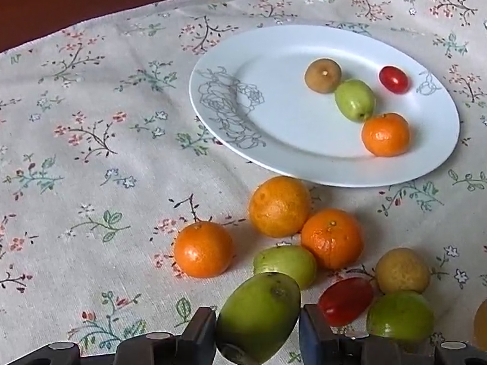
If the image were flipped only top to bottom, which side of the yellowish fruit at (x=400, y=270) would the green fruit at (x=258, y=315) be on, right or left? left
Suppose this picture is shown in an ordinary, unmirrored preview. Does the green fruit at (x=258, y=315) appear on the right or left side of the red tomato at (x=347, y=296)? left
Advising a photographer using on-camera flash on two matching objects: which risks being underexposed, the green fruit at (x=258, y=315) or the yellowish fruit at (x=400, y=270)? the yellowish fruit
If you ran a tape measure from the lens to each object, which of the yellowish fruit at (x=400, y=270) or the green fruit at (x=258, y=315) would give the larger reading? the yellowish fruit
